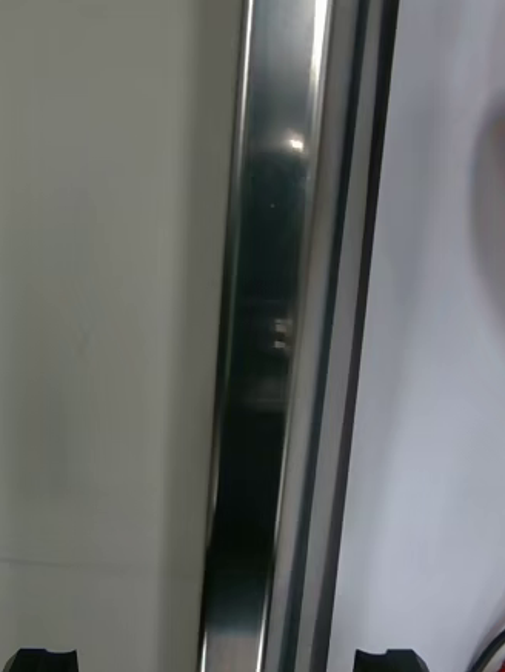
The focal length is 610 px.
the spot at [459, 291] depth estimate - 111 millimeters
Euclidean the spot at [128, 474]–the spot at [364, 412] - 49 millimeters
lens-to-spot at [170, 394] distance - 119 millimeters
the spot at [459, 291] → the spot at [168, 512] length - 72 millimeters
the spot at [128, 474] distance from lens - 123 millimeters
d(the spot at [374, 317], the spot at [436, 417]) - 23 millimeters
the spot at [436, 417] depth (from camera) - 116 millimeters
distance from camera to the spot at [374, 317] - 112 millimeters
